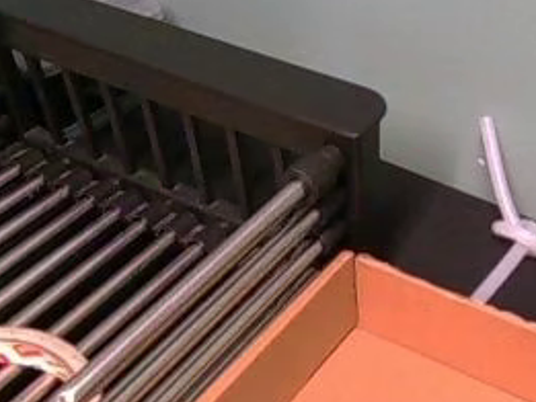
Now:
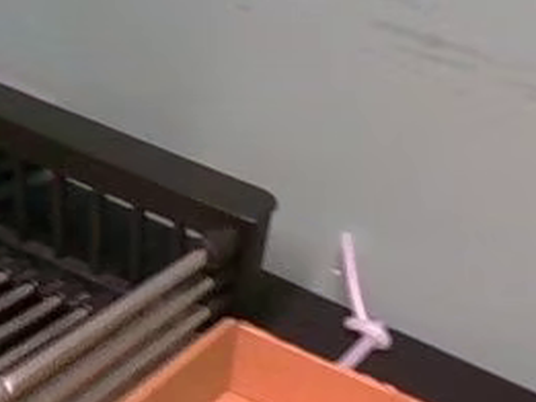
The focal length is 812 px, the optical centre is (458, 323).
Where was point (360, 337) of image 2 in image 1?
[510, 244]
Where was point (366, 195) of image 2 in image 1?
[503, 71]
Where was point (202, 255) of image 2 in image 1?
[298, 187]
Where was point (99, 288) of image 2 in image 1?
[210, 218]
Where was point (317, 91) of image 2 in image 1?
out of view
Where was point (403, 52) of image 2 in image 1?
out of view
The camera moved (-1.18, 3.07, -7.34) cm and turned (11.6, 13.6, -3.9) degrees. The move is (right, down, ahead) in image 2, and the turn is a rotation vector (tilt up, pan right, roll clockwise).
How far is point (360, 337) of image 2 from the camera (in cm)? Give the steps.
Match in image 1: (510, 244)
Lens distortion: small
Without the rotation = (510, 244) rotated by (-11.6, -13.6, 3.9) degrees = (315, 407)
Shift in y = 407 − 337 = 70 px
Pixels from centre = 407 − 323 = 84 px
Depth = (focal length × move down − pixels from centre × move ahead) / shift = (812 × 3.07 − 84 × (-7.34)) / 70 = (2492.84 − (-616.56)) / 70 = 3109.4 / 70 = 44.4 cm
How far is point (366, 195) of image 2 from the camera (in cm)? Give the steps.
Match in image 1: (503, 71)
Lens distortion: small
Without the rotation = (503, 71) rotated by (-11.6, -13.6, 3.9) degrees = (321, 238)
Shift in x = 321 − 366 = -45 px
Pixels from centre = 321 − 458 = -137 px
Depth = (focal length × move right − pixels from centre × move ahead) / shift = (812 × (-1.18) − (-137) × (-7.34)) / (-45) = (-958.16 − 1005.58) / (-45) = -1963.74 / (-45) = 43.6 cm
